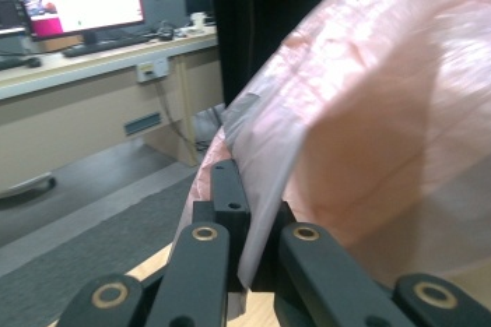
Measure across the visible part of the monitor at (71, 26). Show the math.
Real size ~ 49.7 cm
Edges: (28, 26), (129, 26)
Size in the image = 129 - 28 = 101 px
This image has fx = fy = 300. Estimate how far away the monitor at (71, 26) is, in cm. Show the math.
Distance = focal length * real size / size in the image = 300 * 49.7 / 101 = 147.6 cm
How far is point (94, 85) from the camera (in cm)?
131.7
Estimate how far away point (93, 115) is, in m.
1.364
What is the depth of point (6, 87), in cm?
108.5
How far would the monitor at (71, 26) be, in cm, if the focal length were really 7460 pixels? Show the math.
Distance = focal length * real size / size in the image = 7460 * 49.7 / 101 = 3670.9 cm
